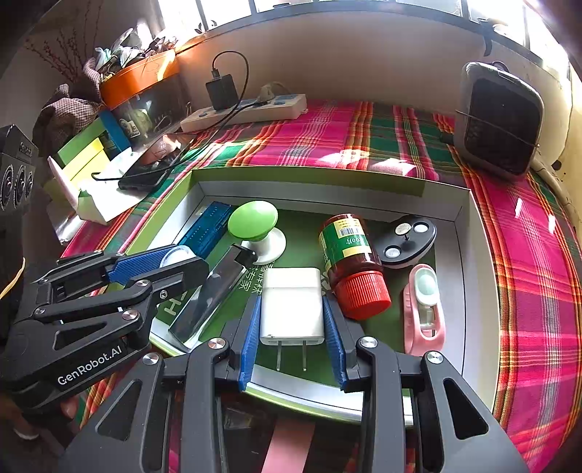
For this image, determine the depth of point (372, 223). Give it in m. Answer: around 0.162 m
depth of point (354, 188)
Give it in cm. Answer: around 15.7 cm
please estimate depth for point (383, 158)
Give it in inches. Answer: around 8.6 in
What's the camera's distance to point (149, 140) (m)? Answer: around 0.442 m
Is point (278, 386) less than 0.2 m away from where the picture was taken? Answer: yes
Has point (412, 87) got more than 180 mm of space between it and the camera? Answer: yes
